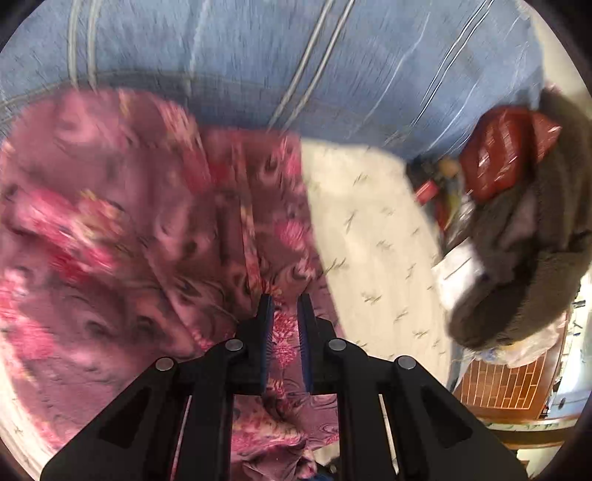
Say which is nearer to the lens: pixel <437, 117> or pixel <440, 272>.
Pixel <437, 117>.

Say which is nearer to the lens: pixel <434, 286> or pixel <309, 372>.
Pixel <309, 372>.

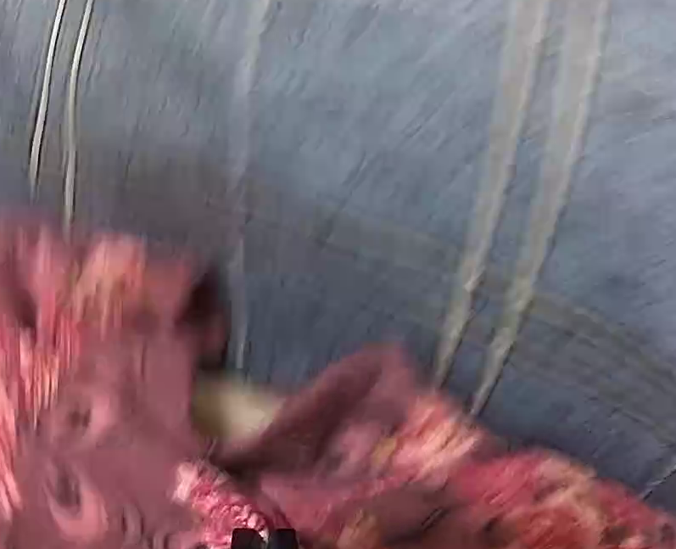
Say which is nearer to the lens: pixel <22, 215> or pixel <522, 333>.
Pixel <522, 333>.

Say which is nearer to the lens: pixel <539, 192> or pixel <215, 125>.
Pixel <539, 192>.

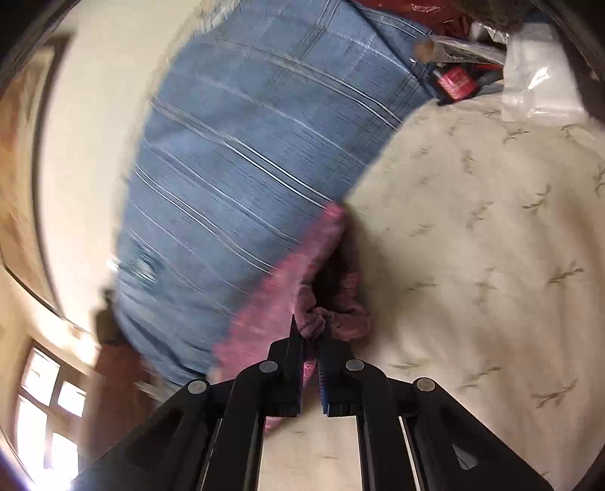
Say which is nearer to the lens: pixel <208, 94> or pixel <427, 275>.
Pixel <427, 275>.

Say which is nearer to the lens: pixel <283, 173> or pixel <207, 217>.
Pixel <283, 173>.

